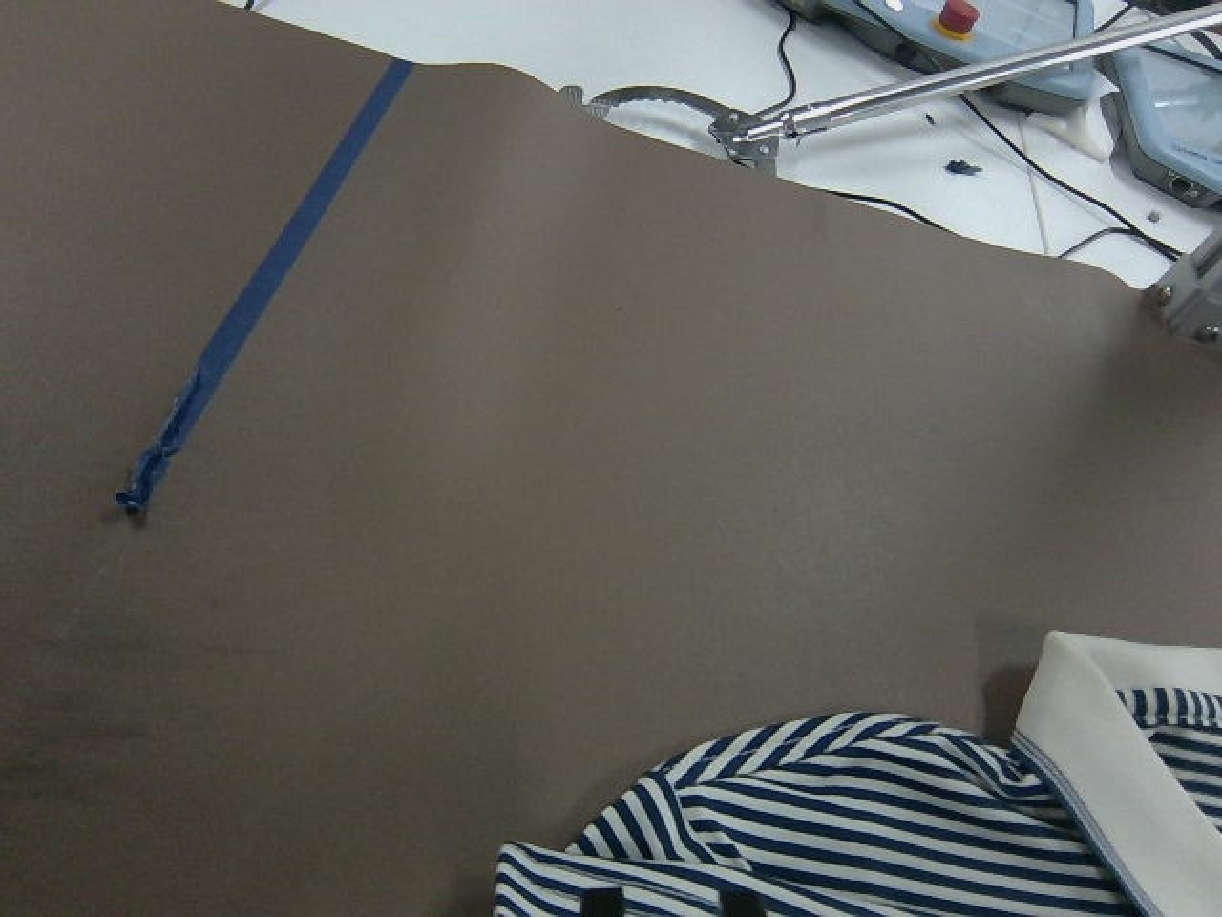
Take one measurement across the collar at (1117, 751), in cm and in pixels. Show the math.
Real size ~ 7.2 cm
Endpoints: (1117, 640), (1117, 877)
Size in the image = 877 - 640 = 237 px
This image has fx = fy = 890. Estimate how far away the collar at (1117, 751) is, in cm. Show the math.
Depth = focal length * real size / size in the image = 890 * 7.2 / 237 = 27.0 cm
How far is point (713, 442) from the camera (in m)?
0.310
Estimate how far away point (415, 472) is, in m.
0.275
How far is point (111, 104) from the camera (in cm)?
33.8
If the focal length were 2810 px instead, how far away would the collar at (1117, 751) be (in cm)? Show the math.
Depth = focal length * real size / size in the image = 2810 * 7.2 / 237 = 85.4 cm
